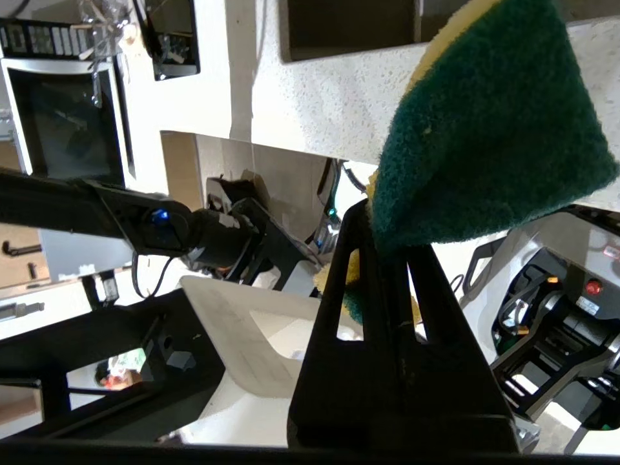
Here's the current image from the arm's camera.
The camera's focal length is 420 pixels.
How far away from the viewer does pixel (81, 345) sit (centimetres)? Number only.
29.5

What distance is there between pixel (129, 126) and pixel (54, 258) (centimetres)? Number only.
67.9

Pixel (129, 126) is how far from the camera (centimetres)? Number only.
137.4

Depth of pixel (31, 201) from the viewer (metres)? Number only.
0.489

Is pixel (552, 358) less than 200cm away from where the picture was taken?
yes

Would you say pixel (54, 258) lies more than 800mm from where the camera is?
yes

